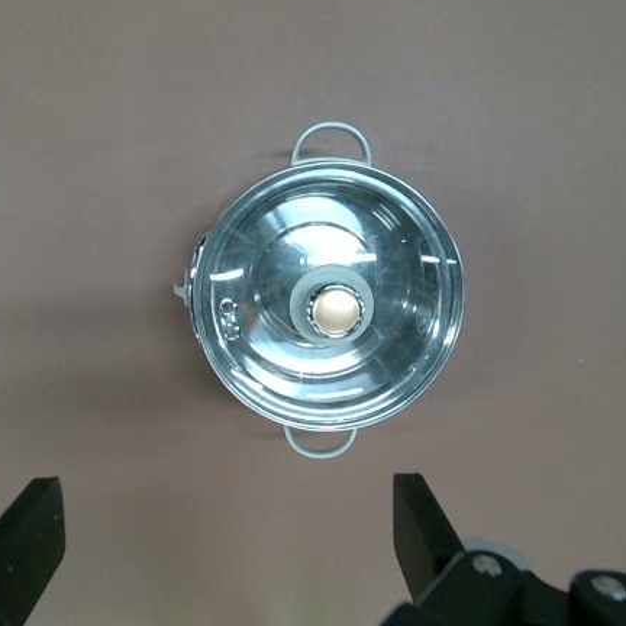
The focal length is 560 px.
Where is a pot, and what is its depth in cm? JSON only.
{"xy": [331, 310], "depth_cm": 44.4}
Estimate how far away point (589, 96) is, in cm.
60.5
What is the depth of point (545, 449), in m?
0.65
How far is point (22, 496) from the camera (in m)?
0.14
